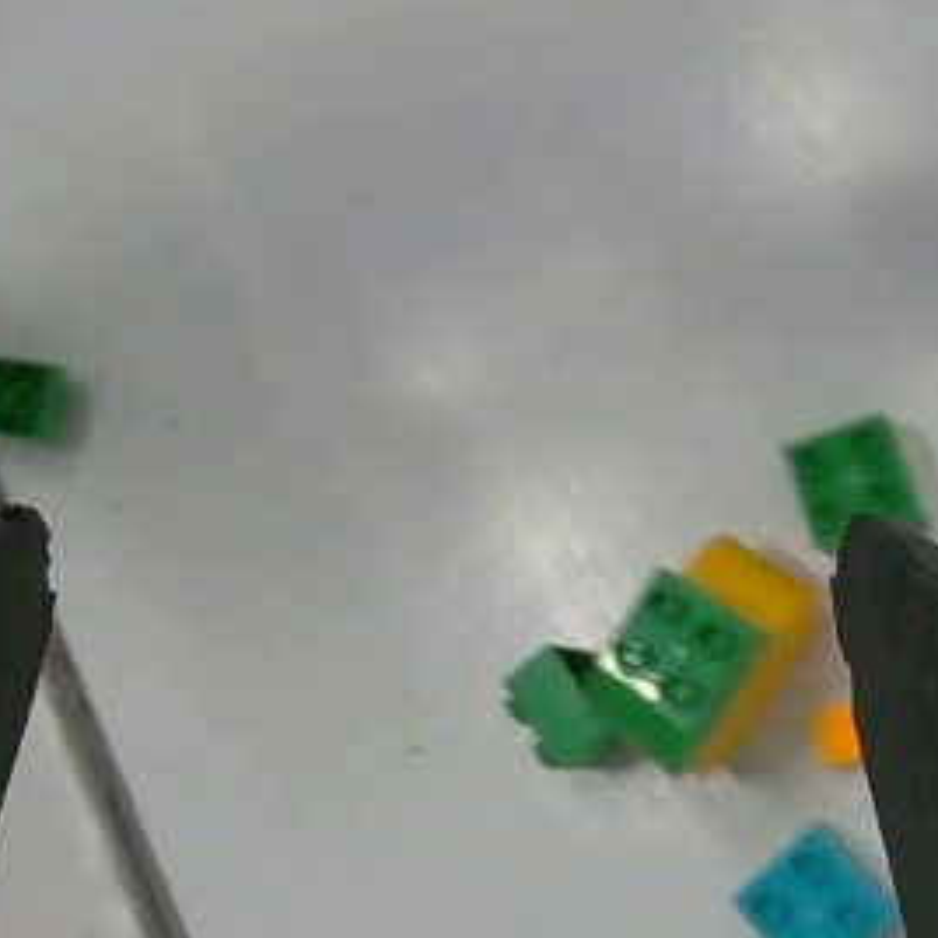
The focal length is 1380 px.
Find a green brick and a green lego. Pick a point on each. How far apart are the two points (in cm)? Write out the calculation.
Green brick: pixel (12, 397), depth: about 54.3 cm
Green lego: pixel (680, 659), depth: about 36.3 cm
Gap in the image plane: about 24.8 cm
Depth gap = 54.3 - 36.3 = 18.0 cm
Straight-line distance = sqrt(gap in the image plane^2 + depth gap^2) = sqrt(24.8^2 + 18.0^2) = 30.6 cm
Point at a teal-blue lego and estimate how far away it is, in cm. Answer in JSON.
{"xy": [813, 904], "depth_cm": 37.0}
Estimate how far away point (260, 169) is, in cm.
54.1
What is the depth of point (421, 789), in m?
0.448
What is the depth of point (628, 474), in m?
0.442
